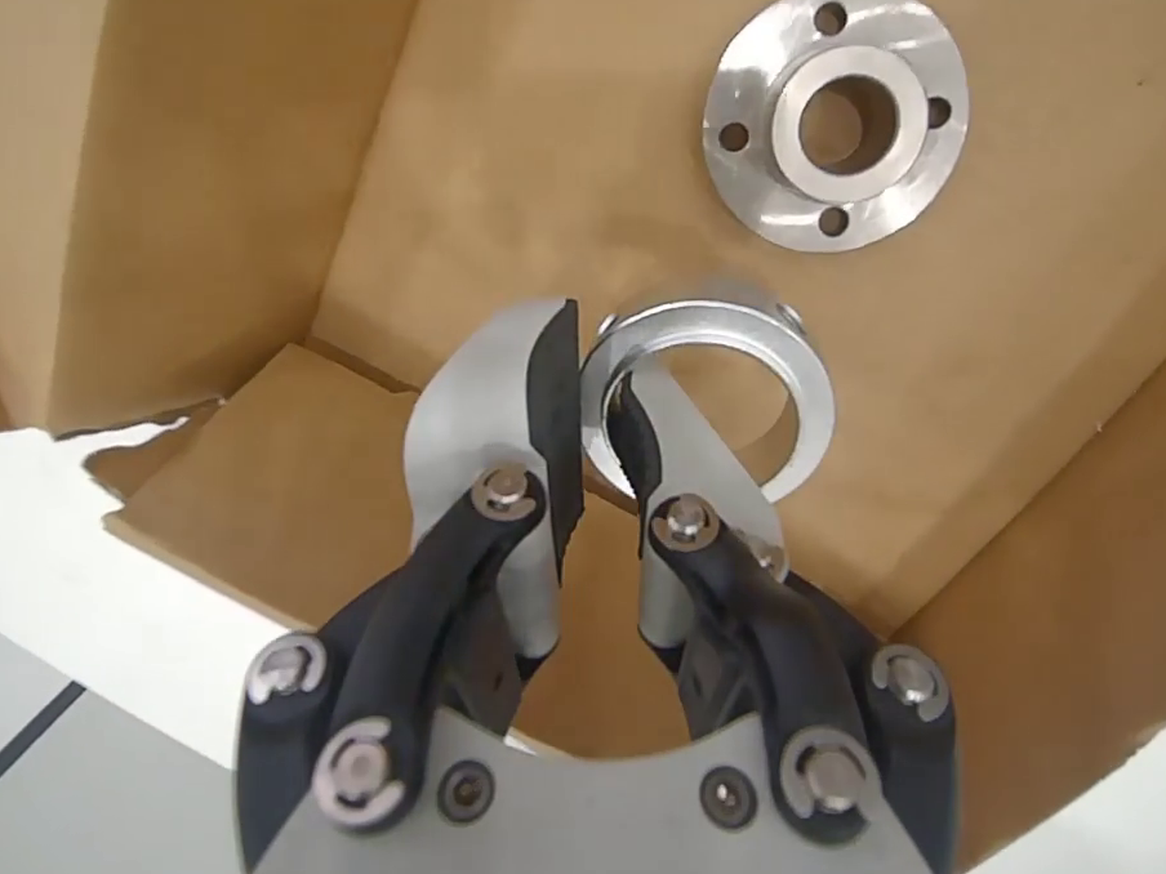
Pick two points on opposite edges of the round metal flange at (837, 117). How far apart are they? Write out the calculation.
True size ≈ 5.6 cm
Edges: (703, 117), (968, 117)
Size in the image = 968 − 703 = 265 px
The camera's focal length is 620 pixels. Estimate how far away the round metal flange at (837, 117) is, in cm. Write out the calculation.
Distance from the camera = focal length × true size / size in the image = 620 × 5.6 / 265 = 13.1 cm
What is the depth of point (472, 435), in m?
0.087
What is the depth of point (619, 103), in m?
0.144
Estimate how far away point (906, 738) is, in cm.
6.7
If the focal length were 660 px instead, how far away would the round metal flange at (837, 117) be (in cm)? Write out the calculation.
Distance from the camera = focal length × true size / size in the image = 660 × 5.6 / 265 = 13.9 cm
